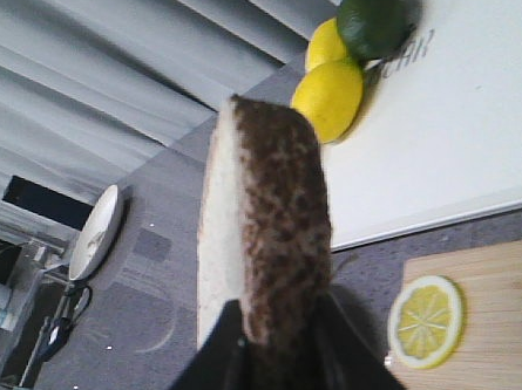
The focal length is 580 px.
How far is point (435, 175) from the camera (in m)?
0.43
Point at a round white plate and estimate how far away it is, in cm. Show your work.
Location: (103, 225)
Edge pixels: (75, 280), (119, 191)
Span in the image = sqrt((119 - 75)^2 + (280 - 191)^2) = 99 px
True span ≈ 20.5 cm
Depth = focal length * true span / span in the image = 580 * 20.5 / 99 = 120.1 cm
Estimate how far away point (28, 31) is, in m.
0.91
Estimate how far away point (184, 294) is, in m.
0.73
